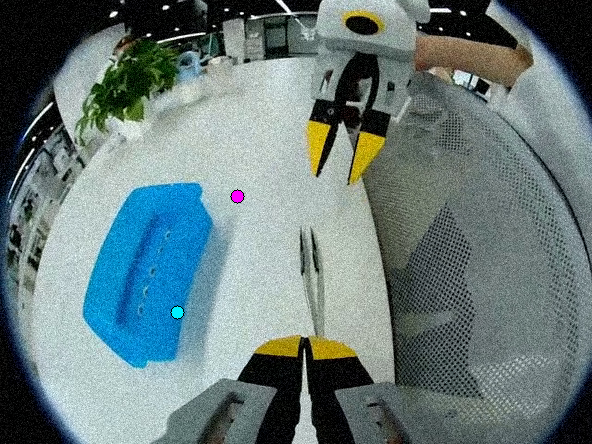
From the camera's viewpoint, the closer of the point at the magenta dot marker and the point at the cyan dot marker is the point at the cyan dot marker.
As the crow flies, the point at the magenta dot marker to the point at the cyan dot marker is 146 mm.
